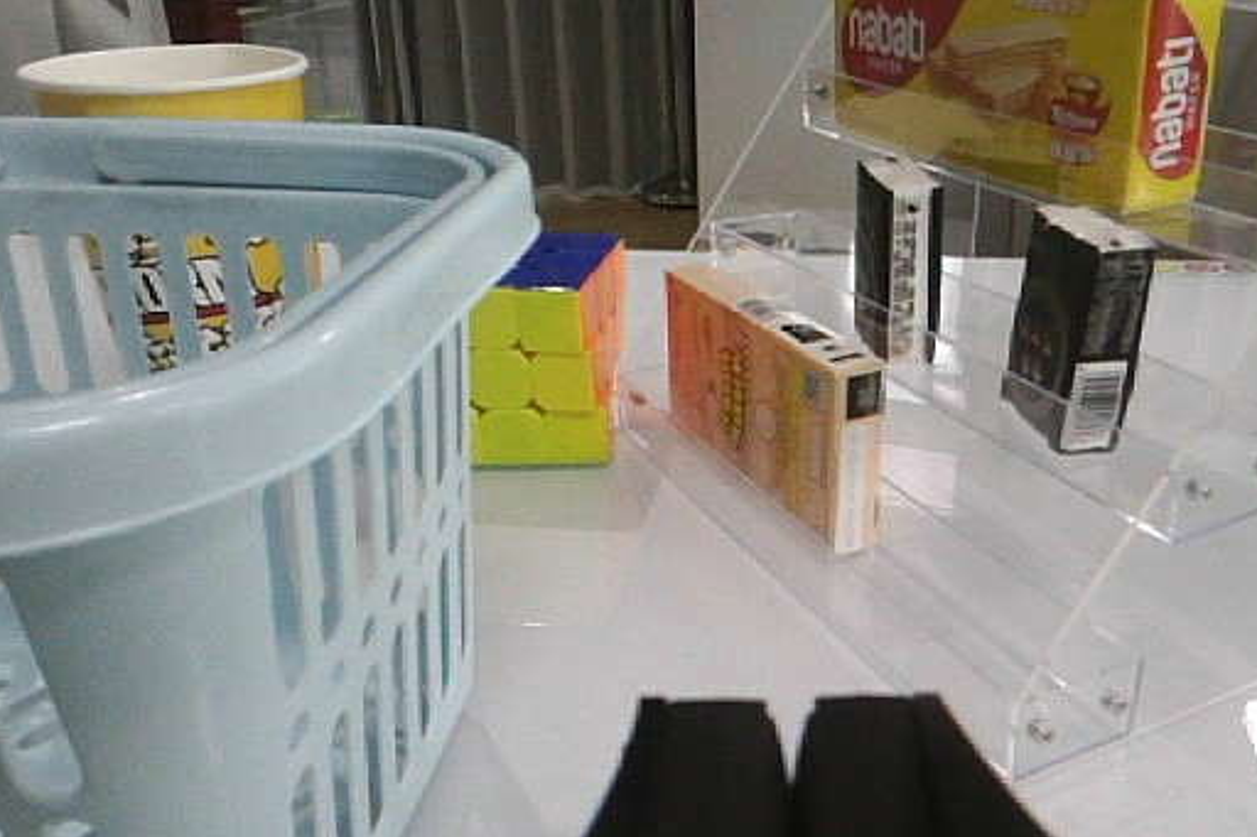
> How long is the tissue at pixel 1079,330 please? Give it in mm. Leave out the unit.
81
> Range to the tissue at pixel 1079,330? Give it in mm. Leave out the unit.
405
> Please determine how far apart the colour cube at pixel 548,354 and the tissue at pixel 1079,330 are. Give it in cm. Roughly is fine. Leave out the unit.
25
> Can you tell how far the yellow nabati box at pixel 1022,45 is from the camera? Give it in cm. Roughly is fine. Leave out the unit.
46
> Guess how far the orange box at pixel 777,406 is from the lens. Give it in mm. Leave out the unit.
511
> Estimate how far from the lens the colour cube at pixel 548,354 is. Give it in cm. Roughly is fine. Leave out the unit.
55
